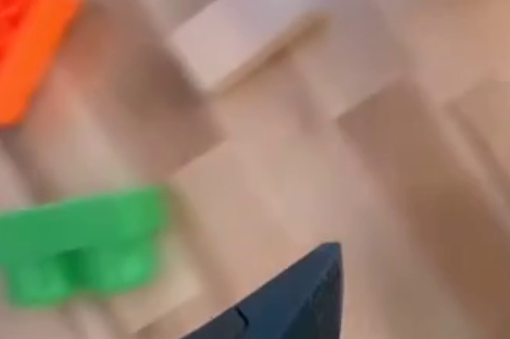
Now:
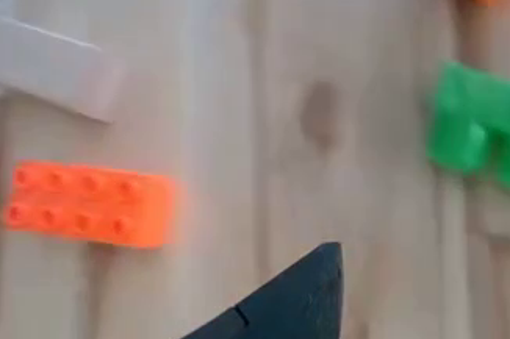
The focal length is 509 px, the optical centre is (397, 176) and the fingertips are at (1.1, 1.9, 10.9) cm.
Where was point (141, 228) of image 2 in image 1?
out of view
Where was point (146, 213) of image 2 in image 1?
out of view
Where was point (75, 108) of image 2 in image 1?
out of view
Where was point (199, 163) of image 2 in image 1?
out of view
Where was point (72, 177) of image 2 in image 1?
out of view
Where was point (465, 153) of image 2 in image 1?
[46, 288]
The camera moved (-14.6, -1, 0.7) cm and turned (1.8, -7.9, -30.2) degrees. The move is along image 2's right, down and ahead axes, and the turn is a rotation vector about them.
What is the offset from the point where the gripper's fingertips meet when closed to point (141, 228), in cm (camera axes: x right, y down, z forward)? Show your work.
In image 1: out of view, so can't triangulate
Estimated depth ≈ 21.7 cm
Right of the camera = (x - centre x) × depth / focal length = (141 - 397) × 21.7 / 509 = -10.9 cm
Down from the camera = (y - centre y) × depth / focal length = (228 - 176) × 21.7 / 509 = 2.2 cm
Offset = (right, down, depth) - fingertips = (-10.9, 2.2, 21.7) - (1.1, 1.9, 10.9) = (-12.0, 0.3, 10.8) cm
If I closed now, would that point be between the fingertips? no
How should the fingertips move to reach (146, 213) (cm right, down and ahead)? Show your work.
In image 1: out of view, so can't triangulate
Estimated depth ≈ 22.0 cm
Right of the camera = (x - centre x) × depth / focal length = (146 - 397) × 22.0 / 509 = -10.8 cm
Down from the camera = (y - centre y) × depth / focal length = (213 - 176) × 22.0 / 509 = 1.6 cm
Offset = (right, down, depth) - fingertips = (-10.8, 1.6, 22.0) - (1.1, 1.9, 10.9) = (-11.9, -0.3, 11.1) cm
If I closed now, would that point be between the fingertips? no
